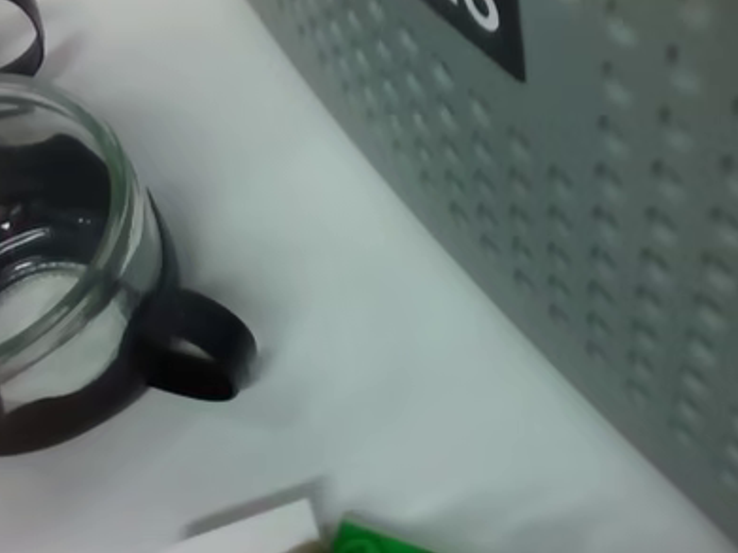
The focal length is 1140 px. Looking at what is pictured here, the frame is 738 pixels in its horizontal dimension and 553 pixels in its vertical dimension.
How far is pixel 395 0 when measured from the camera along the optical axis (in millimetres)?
190

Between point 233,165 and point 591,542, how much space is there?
12.9 centimetres

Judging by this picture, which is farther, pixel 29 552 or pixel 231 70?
pixel 231 70

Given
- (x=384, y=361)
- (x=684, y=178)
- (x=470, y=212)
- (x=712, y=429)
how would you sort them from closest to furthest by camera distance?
(x=684, y=178), (x=712, y=429), (x=470, y=212), (x=384, y=361)

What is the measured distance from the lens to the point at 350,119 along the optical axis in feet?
0.862

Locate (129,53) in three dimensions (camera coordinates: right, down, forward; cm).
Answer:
(-6.4, -6.0, 31.3)

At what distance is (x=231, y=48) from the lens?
308 millimetres

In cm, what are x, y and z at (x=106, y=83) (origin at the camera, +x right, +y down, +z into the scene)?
(-6.9, -5.1, 30.9)

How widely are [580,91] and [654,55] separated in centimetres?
2.1

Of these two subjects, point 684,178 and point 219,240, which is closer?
point 684,178

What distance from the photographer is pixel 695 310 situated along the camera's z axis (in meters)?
0.162

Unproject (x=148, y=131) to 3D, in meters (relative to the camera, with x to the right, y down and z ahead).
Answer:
(-0.057, -0.037, 0.298)

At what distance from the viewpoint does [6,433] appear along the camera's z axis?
0.235 m

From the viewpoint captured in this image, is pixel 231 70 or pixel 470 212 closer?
pixel 470 212

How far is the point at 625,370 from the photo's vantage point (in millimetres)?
199

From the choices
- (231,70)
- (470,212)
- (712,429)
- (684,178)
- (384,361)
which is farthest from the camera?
(231,70)

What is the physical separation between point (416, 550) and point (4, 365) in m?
0.086

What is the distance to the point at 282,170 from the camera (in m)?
0.284

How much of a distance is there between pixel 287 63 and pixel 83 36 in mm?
60

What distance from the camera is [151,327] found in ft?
0.770

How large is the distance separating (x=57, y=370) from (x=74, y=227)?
5.0 centimetres

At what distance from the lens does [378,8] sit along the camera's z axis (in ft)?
0.654

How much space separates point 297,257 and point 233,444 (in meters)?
0.049
